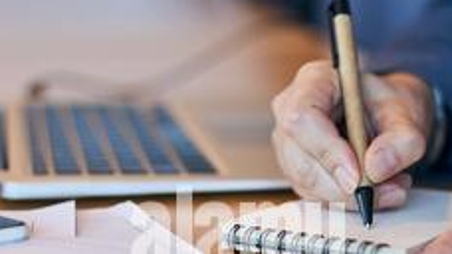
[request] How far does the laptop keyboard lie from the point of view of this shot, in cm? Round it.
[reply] 107 cm or so.
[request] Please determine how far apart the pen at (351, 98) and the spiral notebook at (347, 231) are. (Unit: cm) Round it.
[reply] They're about 9 cm apart.
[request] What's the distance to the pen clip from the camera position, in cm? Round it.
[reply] About 92 cm from the camera.
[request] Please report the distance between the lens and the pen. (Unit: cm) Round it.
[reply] 90 cm.
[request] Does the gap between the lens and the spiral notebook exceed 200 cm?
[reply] No.
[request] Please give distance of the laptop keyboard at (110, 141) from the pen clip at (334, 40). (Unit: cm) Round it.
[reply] They're about 22 cm apart.
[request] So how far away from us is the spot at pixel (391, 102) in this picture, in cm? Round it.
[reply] Somewhere near 96 cm.
